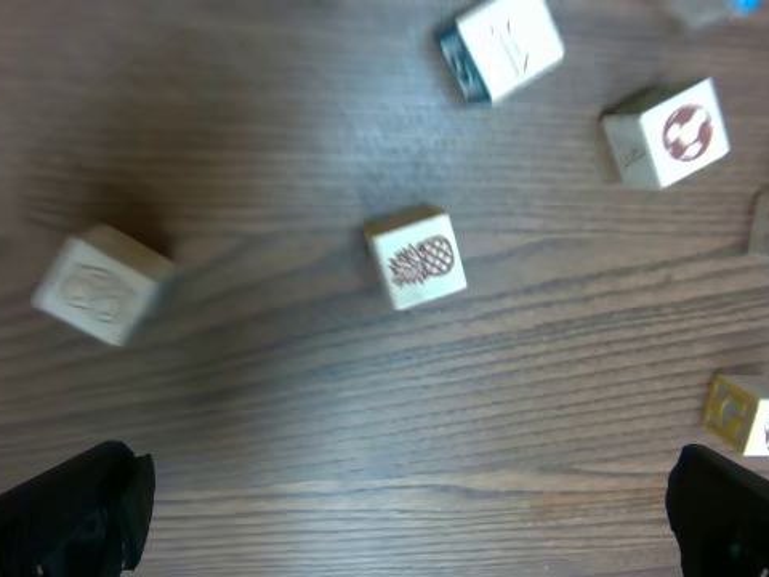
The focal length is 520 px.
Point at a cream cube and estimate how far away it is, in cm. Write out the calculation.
Location: (758, 417)
Edge pixels: (743, 453), (768, 384)
Span in the image = sqrt((768 - 743)**2 + (453 - 384)**2) = 73 px
Actual span ~ 3.6 cm
Distance = focal length * actual span / span in the image = 520 * 3.6 / 73 = 25.6 cm
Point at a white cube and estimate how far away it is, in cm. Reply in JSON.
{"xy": [665, 129], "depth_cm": 19.6}
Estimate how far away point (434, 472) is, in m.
0.259
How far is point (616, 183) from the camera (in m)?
0.231
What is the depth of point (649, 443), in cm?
27.5
